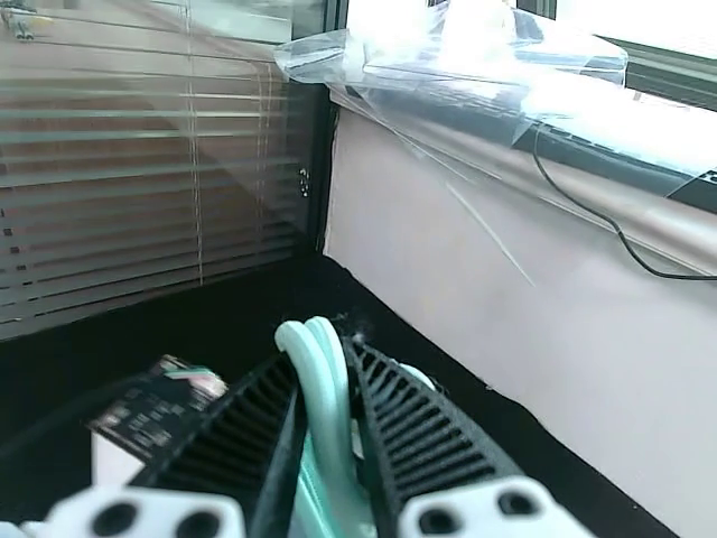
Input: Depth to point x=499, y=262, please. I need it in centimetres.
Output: 48.9 cm
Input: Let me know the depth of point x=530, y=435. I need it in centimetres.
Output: 51.6 cm
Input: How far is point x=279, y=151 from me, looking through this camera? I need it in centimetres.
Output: 59.5 cm
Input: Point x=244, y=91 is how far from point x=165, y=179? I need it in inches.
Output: 5.0 in
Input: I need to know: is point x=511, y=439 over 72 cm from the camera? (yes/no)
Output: no
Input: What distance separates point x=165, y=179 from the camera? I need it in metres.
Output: 0.551 m
